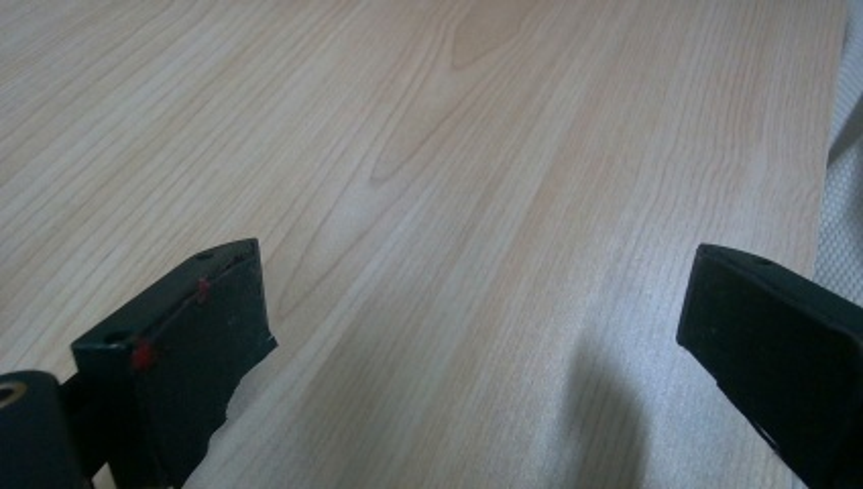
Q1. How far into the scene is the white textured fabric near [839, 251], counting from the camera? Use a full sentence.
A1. From the lens, the white textured fabric near [839, 251] is about 12.7 centimeters away.

